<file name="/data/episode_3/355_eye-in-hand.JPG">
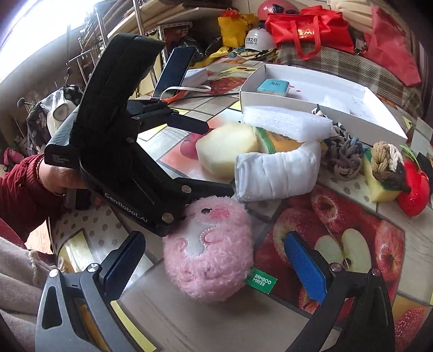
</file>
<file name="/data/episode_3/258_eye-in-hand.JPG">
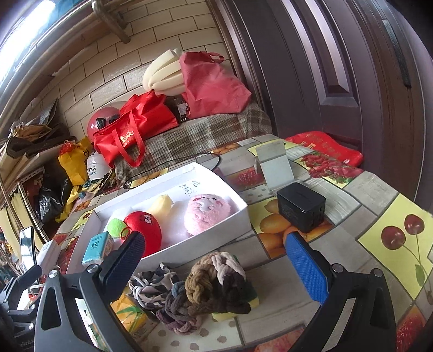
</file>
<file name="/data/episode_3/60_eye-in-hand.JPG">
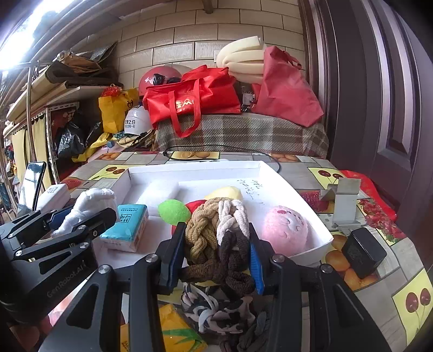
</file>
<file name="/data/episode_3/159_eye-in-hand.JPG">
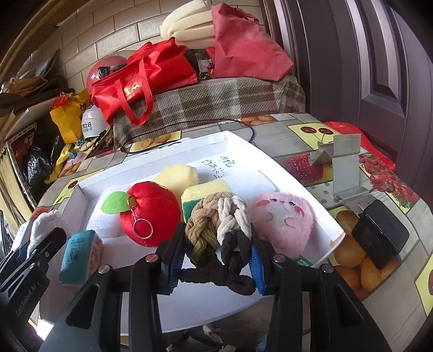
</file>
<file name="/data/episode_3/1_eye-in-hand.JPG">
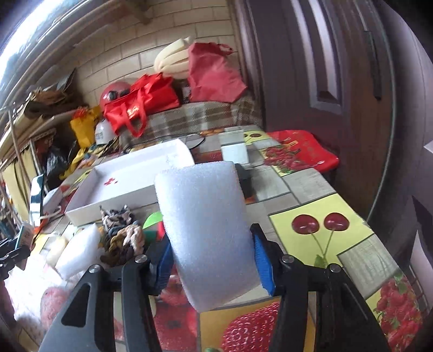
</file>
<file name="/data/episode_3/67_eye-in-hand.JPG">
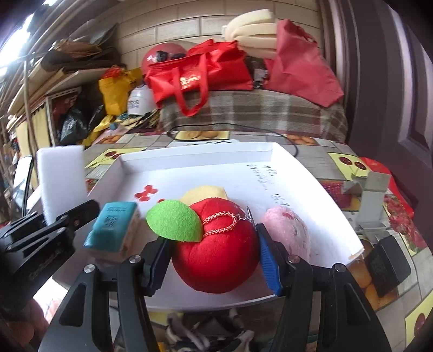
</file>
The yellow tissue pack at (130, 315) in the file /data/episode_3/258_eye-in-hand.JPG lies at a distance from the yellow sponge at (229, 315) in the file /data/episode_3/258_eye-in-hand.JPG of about 99 millimeters.
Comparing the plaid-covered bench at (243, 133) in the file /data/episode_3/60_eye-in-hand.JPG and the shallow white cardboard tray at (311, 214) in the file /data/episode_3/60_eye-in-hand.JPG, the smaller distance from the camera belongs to the shallow white cardboard tray.
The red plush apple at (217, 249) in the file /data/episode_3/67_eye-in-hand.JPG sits 92 millimeters from the camera.
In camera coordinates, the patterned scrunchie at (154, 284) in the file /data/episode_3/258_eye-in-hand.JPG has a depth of 136 millimeters.
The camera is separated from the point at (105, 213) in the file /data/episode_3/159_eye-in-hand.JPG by 185 millimeters.
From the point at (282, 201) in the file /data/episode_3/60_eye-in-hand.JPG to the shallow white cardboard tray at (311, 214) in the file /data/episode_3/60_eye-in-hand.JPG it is 78 millimeters.
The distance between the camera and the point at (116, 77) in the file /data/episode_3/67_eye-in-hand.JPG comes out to 598 millimeters.
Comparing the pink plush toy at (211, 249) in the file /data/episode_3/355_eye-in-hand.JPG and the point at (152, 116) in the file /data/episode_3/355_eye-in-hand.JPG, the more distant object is the point at (152, 116) in the file /data/episode_3/355_eye-in-hand.JPG.
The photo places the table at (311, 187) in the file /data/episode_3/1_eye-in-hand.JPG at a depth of 250 millimeters.
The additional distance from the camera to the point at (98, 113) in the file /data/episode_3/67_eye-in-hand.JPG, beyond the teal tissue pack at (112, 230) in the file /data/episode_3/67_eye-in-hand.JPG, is 538 millimeters.
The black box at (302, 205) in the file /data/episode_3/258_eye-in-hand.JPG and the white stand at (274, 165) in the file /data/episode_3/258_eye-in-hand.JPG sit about 127 millimeters from each other.
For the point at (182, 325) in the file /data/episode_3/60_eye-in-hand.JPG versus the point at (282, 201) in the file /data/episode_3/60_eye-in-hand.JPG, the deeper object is the point at (282, 201) in the file /data/episode_3/60_eye-in-hand.JPG.
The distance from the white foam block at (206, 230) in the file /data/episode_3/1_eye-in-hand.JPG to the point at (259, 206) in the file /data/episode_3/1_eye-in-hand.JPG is 177 millimeters.
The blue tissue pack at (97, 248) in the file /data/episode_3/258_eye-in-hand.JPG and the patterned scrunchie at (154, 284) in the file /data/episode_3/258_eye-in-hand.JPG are 154 millimeters apart.
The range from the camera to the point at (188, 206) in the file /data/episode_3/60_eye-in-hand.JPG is 180 millimeters.
